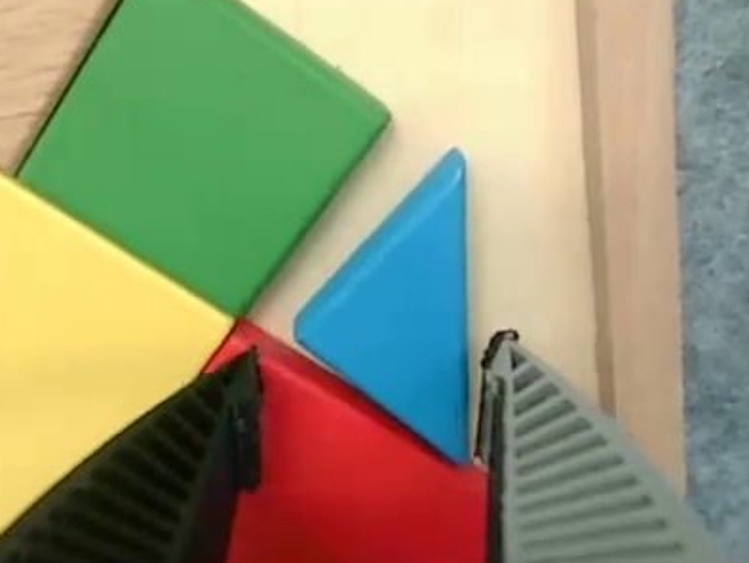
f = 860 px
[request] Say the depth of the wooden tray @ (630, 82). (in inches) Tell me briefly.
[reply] In this image, the depth of the wooden tray @ (630, 82) is roughly 4.3 in.
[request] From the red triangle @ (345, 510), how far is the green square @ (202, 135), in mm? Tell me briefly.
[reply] Between the red triangle @ (345, 510) and the green square @ (202, 135), the distance is 62 mm.
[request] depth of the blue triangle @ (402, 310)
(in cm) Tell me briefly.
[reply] The camera is separated from the blue triangle @ (402, 310) by 11.5 cm.
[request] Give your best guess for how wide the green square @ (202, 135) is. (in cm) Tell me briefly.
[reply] The width across the green square @ (202, 135) works out to 3.5 cm.
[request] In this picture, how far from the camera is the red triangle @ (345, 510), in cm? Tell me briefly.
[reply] The distance between the lens and the red triangle @ (345, 510) is 13.1 cm.
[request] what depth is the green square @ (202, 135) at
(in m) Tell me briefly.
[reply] Along the camera's viewing axis, the green square @ (202, 135) is 0.110 m out.
